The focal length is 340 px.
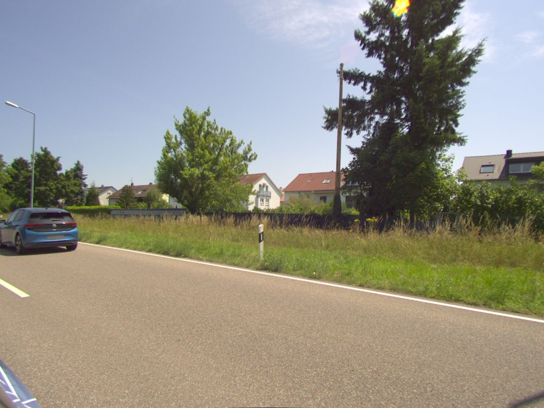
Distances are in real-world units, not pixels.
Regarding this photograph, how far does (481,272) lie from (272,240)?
7338mm

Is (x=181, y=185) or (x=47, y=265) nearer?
(x=47, y=265)

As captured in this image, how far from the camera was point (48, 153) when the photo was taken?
1846 inches

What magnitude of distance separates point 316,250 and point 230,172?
64.4ft

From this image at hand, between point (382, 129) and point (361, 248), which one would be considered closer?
point (361, 248)

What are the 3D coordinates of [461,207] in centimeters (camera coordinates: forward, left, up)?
(1692, -941, -16)

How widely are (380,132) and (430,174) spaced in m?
7.70

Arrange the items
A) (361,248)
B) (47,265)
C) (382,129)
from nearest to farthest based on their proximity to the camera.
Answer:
(47,265), (361,248), (382,129)

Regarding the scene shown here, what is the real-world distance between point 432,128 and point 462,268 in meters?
12.2

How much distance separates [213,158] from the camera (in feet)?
101

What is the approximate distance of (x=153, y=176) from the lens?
99.3ft

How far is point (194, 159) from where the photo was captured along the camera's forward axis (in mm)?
31420

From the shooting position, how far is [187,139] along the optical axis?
99.8 feet

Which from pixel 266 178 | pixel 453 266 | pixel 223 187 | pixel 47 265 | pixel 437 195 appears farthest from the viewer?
pixel 266 178

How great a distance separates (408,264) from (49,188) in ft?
165

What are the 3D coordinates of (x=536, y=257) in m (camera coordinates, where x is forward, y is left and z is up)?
(8.09, -6.28, -1.22)

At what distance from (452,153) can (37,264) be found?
18.7 meters

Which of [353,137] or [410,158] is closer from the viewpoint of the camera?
[410,158]

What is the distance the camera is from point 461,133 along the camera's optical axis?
1974 cm

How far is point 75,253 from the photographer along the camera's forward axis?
38.7 feet

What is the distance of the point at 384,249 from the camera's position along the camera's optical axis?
1050 centimetres

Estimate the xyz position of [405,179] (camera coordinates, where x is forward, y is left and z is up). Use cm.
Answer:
(1754, -691, 122)

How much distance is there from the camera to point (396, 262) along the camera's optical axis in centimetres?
920
